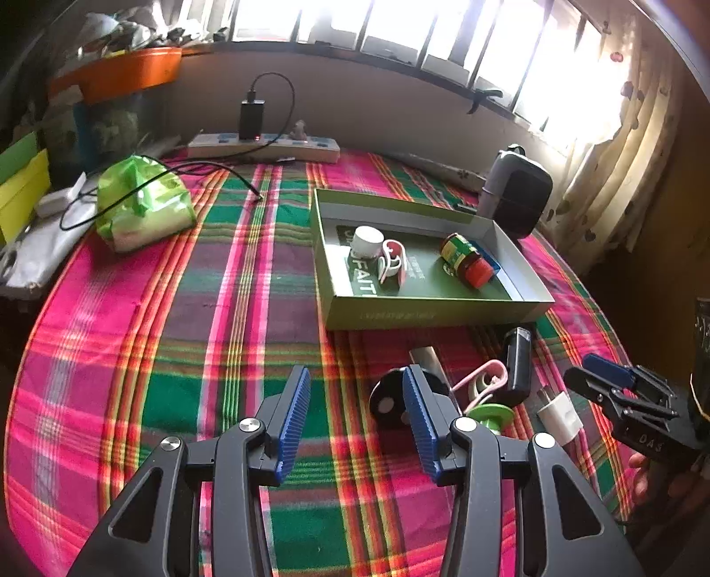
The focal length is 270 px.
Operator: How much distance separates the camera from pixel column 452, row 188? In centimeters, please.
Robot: About 48.5 cm.
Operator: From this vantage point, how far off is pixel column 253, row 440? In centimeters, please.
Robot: About 7.0 cm.
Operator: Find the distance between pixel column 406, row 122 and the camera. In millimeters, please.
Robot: About 511 mm.
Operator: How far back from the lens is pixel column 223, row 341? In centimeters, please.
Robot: About 16.3 cm.
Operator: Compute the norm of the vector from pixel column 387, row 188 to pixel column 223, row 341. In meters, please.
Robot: About 0.331 m.
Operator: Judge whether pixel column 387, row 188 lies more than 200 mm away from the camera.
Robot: Yes.
